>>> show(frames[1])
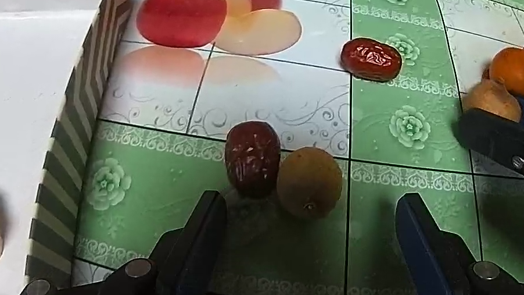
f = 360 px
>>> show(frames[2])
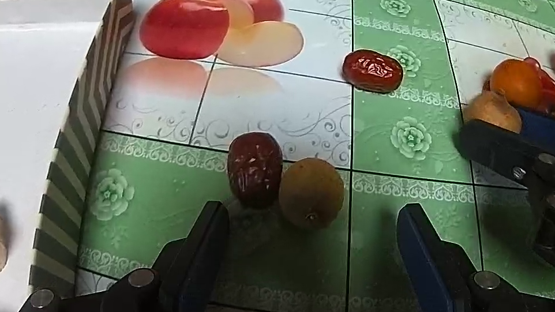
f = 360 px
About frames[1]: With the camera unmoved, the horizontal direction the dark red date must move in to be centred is left.
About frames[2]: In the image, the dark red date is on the right.
